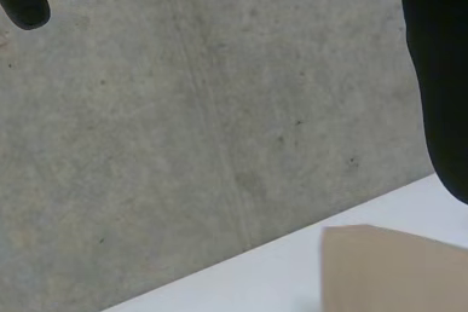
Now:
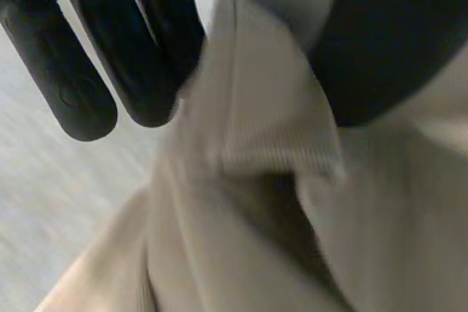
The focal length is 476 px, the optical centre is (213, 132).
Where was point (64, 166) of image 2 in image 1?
[143, 122]
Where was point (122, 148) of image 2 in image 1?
[194, 123]
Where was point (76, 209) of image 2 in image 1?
[140, 160]
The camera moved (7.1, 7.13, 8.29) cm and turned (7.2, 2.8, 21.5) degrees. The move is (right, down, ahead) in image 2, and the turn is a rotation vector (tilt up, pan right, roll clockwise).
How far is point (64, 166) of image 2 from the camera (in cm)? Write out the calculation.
In image 1: (143, 122)
Lens distortion: small
Corrected for the turn = (143, 122) rotated by (-7.2, -2.8, -21.5) degrees = (131, 212)
Parallax in x = 131 − 64 = 67 px
Pixels from centre = 131 − 213 = -82 px
Depth = (focal length × move right − pixels from centre × move ahead) ÷ parallax = (476 × 7.1 − (-82) × 8.29) ÷ 67 = (3379.6 − (-679.78)) ÷ 67 = 4059.38 ÷ 67 = 60.6 cm
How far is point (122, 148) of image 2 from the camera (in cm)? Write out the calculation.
In image 1: (194, 123)
Lens distortion: small
Corrected for the turn = (194, 123) rotated by (-7.2, -2.8, -21.5) degrees = (180, 194)
Parallax in x = 180 − 122 = 58 px
Pixels from centre = 180 − 213 = -33 px
Depth = (focal length × move right − pixels from centre × move ahead) ÷ parallax = (476 × 7.1 − (-33) × 8.29) ÷ 58 = (3379.6 − (-273.57)) ÷ 58 = 3653.17 ÷ 58 = 63.0 cm
